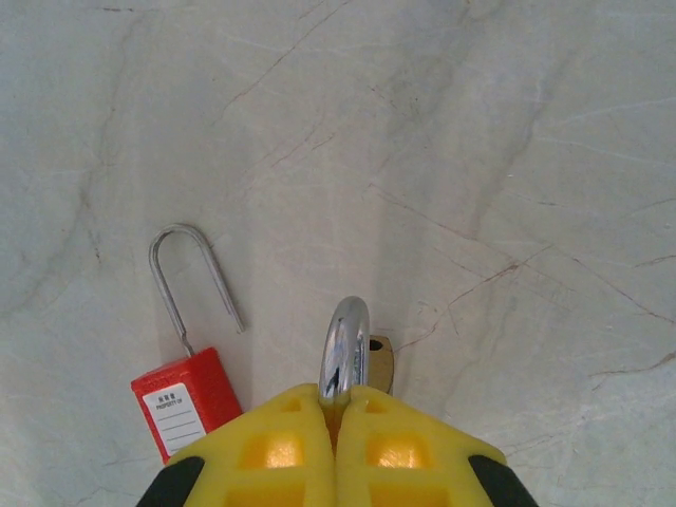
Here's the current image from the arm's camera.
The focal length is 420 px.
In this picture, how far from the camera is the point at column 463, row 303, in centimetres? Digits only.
15
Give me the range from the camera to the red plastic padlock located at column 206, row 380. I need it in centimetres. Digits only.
18
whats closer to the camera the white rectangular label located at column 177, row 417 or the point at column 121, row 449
white rectangular label located at column 177, row 417
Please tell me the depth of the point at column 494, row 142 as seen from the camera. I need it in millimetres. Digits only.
137
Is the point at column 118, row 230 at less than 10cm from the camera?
Nope.
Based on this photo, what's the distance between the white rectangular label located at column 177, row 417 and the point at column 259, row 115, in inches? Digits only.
5
